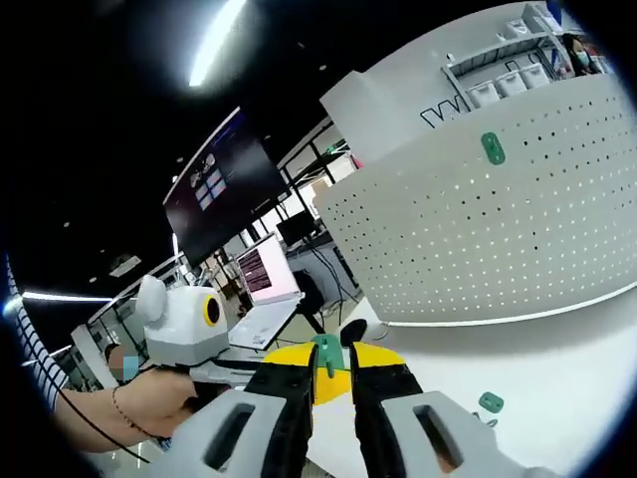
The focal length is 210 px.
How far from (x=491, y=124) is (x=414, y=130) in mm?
2553

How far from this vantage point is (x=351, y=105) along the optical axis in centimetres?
243.0

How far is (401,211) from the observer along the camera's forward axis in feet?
1.13

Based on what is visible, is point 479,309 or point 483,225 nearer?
point 483,225

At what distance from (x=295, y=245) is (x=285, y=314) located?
259.0cm

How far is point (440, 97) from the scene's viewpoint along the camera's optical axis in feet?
6.06

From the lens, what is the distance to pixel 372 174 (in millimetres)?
343

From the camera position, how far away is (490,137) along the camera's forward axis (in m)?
0.19

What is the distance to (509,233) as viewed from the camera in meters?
0.23

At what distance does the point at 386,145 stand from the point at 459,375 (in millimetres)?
2738

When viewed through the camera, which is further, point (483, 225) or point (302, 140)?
point (302, 140)

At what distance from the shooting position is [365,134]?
2.54 meters

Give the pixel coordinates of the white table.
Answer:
(558, 369)

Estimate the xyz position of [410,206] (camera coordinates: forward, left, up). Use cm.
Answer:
(32.8, -13.1, 6.3)

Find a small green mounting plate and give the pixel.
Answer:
(325, 354)

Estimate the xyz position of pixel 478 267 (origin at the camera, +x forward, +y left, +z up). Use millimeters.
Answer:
(293, -248, -38)

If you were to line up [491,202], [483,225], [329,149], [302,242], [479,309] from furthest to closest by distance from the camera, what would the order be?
[329,149] → [302,242] → [479,309] → [483,225] → [491,202]

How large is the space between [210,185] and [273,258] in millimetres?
351

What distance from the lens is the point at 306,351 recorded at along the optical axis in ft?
0.31
